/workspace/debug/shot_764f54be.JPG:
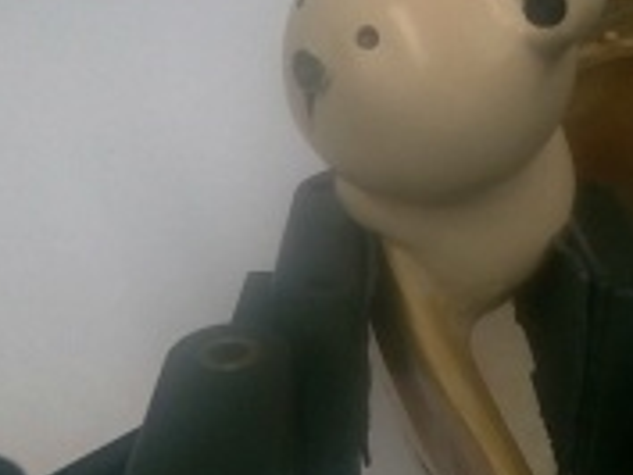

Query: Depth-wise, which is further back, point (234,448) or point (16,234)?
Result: Point (16,234) is further.
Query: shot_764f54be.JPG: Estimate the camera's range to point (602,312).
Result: Its depth is about 7.1 centimetres.
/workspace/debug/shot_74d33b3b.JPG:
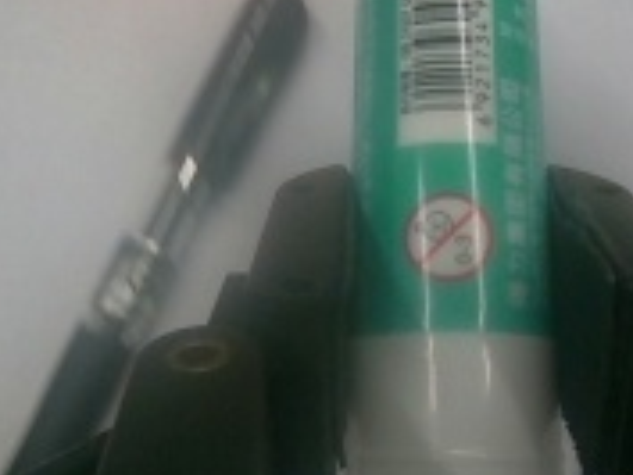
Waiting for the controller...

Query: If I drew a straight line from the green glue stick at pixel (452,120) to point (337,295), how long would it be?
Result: That's roughly 2.9 centimetres.
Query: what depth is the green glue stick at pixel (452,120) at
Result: It's about 9.3 centimetres away.
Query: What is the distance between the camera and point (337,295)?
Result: 7.8 centimetres.
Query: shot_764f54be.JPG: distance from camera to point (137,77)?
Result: About 19.0 centimetres from the camera.
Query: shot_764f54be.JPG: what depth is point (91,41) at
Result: It's roughly 19.6 centimetres from the lens.
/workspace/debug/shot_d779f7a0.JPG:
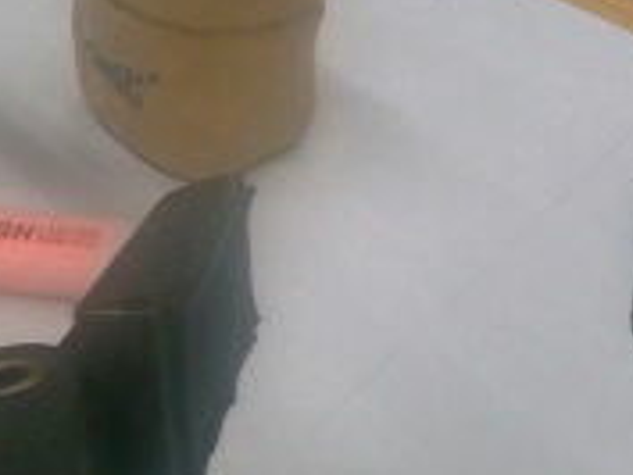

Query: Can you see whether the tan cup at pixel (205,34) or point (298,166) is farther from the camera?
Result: Point (298,166) is the farther one.
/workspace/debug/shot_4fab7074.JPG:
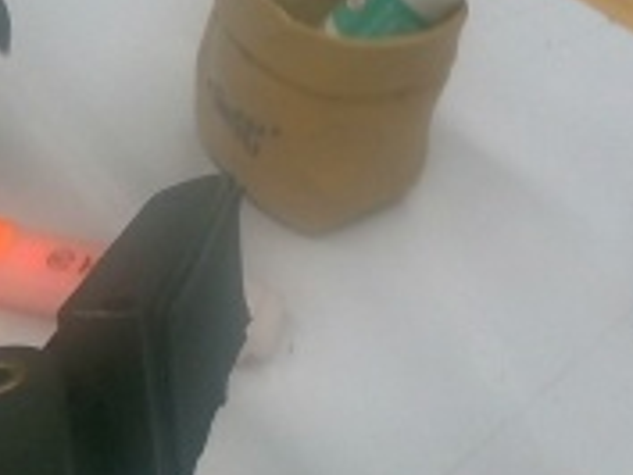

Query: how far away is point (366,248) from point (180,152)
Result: 7.7 centimetres
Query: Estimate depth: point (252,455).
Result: 20.4 centimetres, roughly.
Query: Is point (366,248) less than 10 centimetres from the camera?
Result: No.
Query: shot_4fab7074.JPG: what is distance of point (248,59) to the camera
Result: 22.9 centimetres from the camera.
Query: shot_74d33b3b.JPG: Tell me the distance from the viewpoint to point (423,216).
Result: Approximately 9.1 centimetres.
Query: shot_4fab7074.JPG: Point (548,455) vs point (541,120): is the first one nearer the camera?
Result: Yes.
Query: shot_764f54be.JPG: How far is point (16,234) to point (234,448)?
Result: I'd say 13.3 centimetres.
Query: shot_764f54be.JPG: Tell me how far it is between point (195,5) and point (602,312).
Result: Estimated: 15.1 centimetres.
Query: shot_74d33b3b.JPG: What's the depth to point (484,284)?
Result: Looks like 8.8 centimetres.
